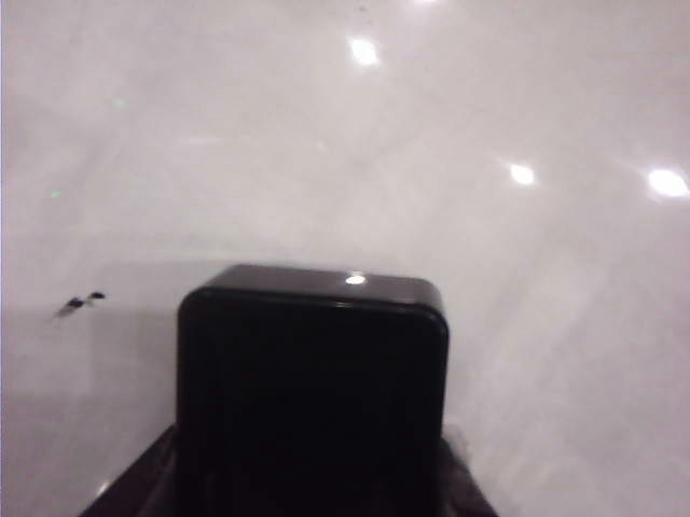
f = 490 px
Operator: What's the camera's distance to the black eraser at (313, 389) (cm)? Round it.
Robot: About 10cm.
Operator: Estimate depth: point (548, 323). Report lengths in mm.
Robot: About 123mm.
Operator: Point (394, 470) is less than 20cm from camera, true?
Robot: Yes.
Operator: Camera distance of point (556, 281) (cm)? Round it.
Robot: About 12cm.
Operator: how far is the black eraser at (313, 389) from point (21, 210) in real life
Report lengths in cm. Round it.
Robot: About 8cm.
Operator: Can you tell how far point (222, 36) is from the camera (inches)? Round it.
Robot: About 4in.
